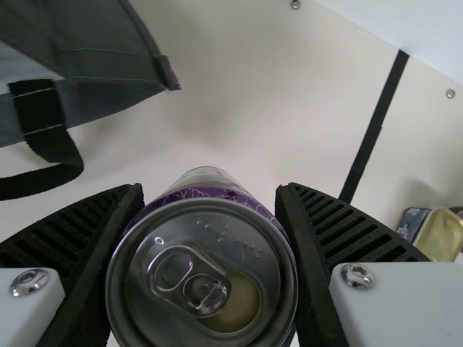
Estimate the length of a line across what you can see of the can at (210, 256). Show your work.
Real span ≈ 5.1 cm
Edge pixels: (112, 256), (293, 256)
Span in pixels = 293 - 112 = 181 px
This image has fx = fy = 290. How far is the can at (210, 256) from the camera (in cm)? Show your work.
Distance = focal length * real span / span in pixels = 290 * 5.1 / 181 = 8.2 cm
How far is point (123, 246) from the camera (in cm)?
7.9
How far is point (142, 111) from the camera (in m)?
0.34
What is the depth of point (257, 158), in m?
0.36
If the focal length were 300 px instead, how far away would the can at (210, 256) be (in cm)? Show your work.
Distance = focal length * real span / span in pixels = 300 * 5.1 / 181 = 8.5 cm
